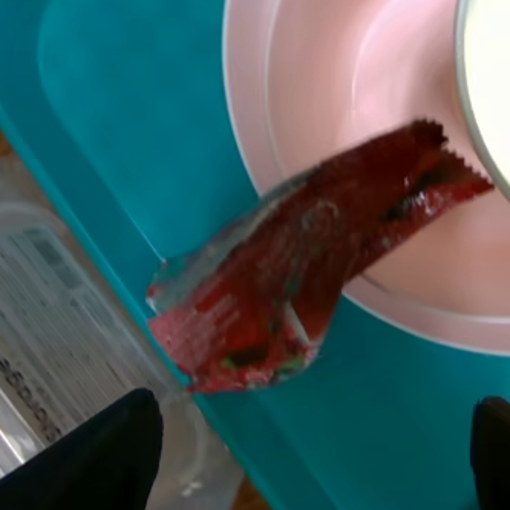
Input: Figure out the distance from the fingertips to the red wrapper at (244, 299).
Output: ~50 millimetres
